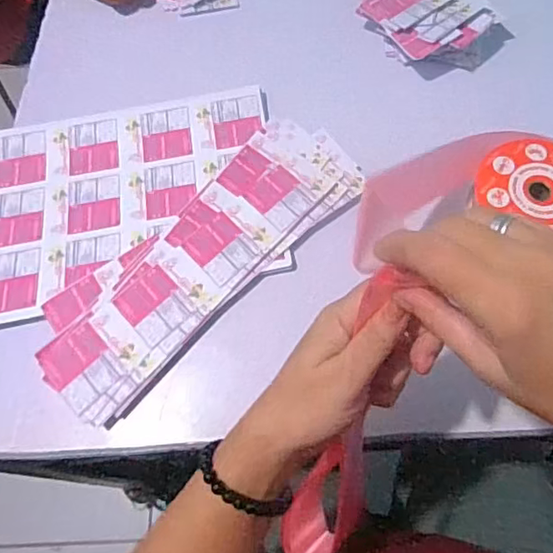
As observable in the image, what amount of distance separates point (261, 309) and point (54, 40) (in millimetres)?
417

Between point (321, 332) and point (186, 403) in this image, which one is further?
point (186, 403)

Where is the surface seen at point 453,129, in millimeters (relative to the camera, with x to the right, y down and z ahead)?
(189, -157, 561)

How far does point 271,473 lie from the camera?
1.134 feet

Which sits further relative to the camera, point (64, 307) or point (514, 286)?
point (64, 307)

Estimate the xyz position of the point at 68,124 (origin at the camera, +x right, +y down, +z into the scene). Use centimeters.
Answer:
(-22.2, -16.6, 59.4)

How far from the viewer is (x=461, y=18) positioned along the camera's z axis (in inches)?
21.56

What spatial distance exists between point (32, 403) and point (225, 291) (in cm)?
18.1

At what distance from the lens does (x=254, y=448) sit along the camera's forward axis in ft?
1.114

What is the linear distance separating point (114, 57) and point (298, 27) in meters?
0.222

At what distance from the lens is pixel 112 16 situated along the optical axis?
25.80 inches

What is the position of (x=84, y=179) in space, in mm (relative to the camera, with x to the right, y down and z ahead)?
(-194, -103, 572)

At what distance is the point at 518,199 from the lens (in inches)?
18.58

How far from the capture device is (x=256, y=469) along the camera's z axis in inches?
13.49

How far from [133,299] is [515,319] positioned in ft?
1.196

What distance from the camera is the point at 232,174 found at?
54.4 cm

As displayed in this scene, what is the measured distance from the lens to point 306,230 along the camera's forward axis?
1.705ft

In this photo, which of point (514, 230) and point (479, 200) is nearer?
point (514, 230)

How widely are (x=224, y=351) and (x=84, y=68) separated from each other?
36.9 cm

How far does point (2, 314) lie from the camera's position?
526 millimetres

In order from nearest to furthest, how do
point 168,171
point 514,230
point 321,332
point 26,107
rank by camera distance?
point 514,230 → point 321,332 → point 168,171 → point 26,107

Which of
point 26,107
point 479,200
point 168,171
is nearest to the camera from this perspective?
point 479,200

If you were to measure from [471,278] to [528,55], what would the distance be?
47.4cm
